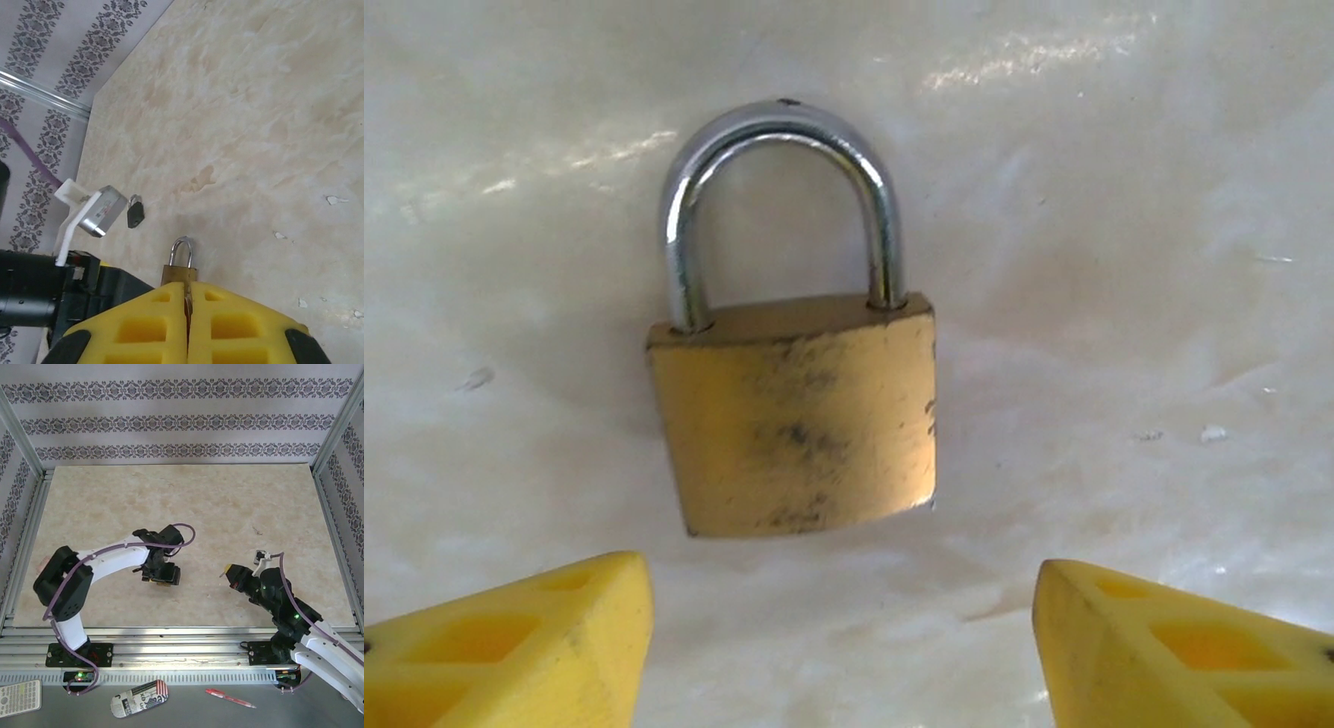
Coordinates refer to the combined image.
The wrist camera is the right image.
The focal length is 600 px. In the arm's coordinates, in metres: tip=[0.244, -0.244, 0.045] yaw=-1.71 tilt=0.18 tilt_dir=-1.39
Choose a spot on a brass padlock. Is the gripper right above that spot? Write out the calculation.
Brass padlock: at (797, 425)
Going straight down, the gripper lands at: (829, 529)
Offset right in the picture ~ -0.005 m
Offset up in the picture ~ 0.022 m
Picture right, in the arm's axes = (cos(yaw), sin(yaw)) = (cos(-1.71), sin(-1.71)) = (-0.139, -0.990)
Picture up, in the arm's axes = (-sin(yaw), cos(yaw)) = (0.990, -0.139)
Move = offset right * picture right + offset up * picture up = -0.005 * (-0.139, -0.990) + 0.022 * (0.990, -0.139) = (0.022, 0.002) m
Goal = tip + move = (0.244, -0.244) + (0.022, 0.002) = (0.266, -0.242) m
Distance to move = sqrt(0.022**2 + 0.002**2) = 0.022 m
Lined up (within 0.02 m)? 0.022 >= 0.02, so no
